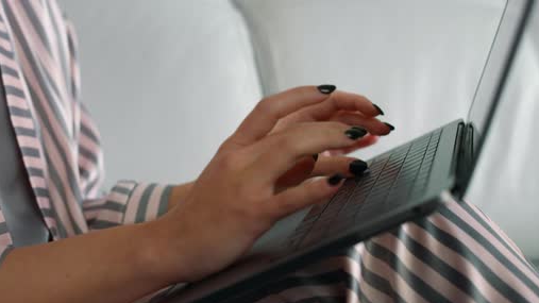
> Camera distance of the laptop keyboard at [371, 190]?
The camera is 1016 mm from the laptop keyboard at [371, 190].
> Camera distance of the spot at [35, 289]?
The camera is 1042 mm from the spot at [35, 289].
> Camera distance of the spot at [467, 252]?
The camera is 1070 mm from the spot at [467, 252].
> Camera distance of the spot at [477, 249]?
The camera is 1071 mm from the spot at [477, 249].
> Camera distance of the spot at [73, 249]?
The camera is 1056 mm from the spot at [73, 249].
> how far between the spot at [35, 289] and the laptop keyboard at [371, 190]
They're about 326 mm apart.
> Can you estimate how far the spot at [73, 249] is from the spot at [477, 249]?
Roughly 386 mm.
